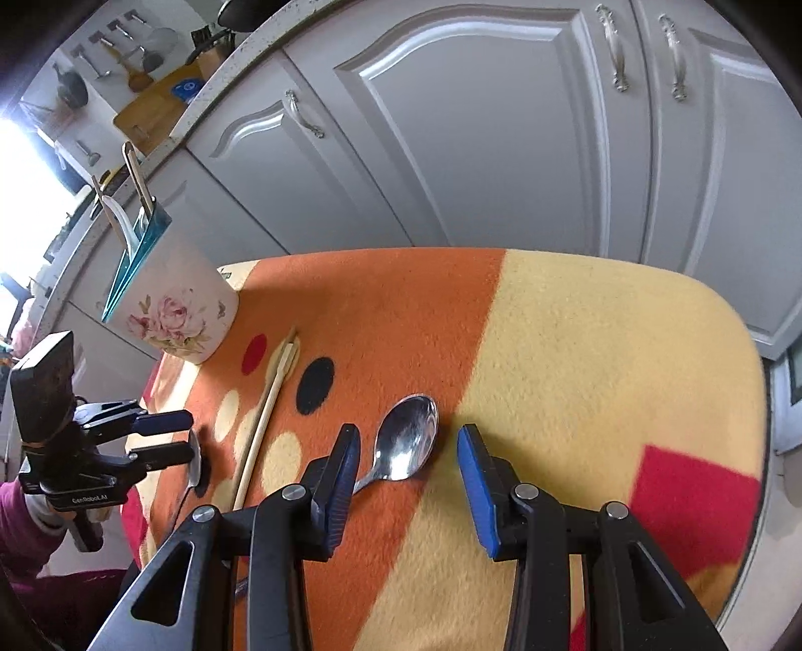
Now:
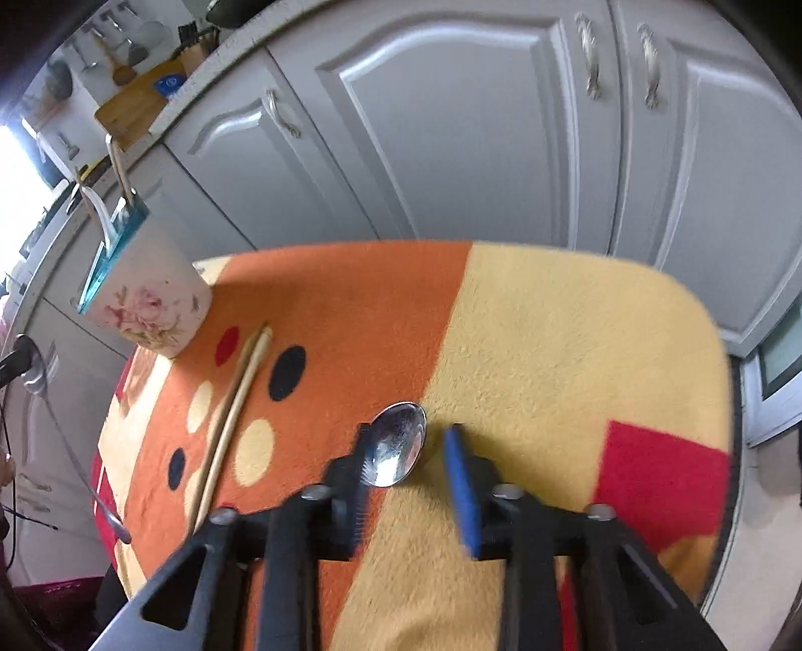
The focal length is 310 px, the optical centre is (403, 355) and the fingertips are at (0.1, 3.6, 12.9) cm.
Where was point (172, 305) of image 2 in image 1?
[197, 312]
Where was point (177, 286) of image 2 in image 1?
[202, 293]
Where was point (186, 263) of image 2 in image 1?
[211, 269]
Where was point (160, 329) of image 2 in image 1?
[185, 336]
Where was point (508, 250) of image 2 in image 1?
[542, 258]
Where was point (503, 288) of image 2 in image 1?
[538, 299]
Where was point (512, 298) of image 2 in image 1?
[547, 310]
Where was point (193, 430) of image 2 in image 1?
[220, 439]
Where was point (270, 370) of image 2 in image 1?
[298, 382]
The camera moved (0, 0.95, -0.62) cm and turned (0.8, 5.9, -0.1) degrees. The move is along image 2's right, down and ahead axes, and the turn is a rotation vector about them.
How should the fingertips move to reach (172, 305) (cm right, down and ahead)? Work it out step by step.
Same point in image 1: (197, 312)
Lens distortion: too large to triangulate
Depth by eye ≈ 21.6 cm
Right of the camera ≈ -20.6 cm
Down from the camera ≈ -4.5 cm
From the fingertips = (right, down, depth) - fingertips = (-20.6, -4.5, 21.6) - (0.1, 3.6, 12.9) = (-20.7, -8.1, 8.7) cm
Is that point where the fingertips would close? no
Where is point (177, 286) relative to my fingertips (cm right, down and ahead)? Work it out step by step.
Same point in image 1: (202, 293)
Lens distortion: too large to triangulate
Depth by eye ≈ 21.8 cm
Right of the camera ≈ -20.3 cm
Down from the camera ≈ -6.2 cm
From the fingertips = (right, down, depth) - fingertips = (-20.3, -6.2, 21.8) - (0.1, 3.6, 12.9) = (-20.4, -9.8, 8.9) cm
Is that point where the fingertips would close? no
